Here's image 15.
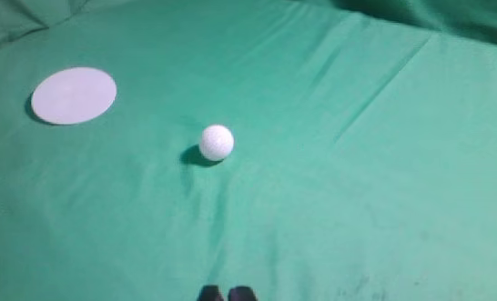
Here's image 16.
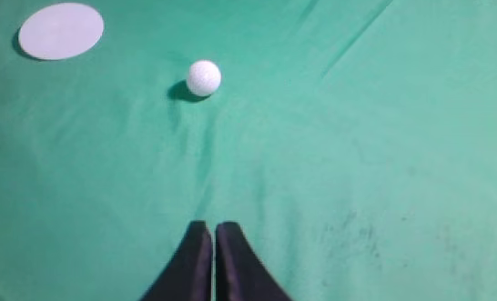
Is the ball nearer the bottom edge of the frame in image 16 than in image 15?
No
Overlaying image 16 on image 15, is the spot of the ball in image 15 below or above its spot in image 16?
Below
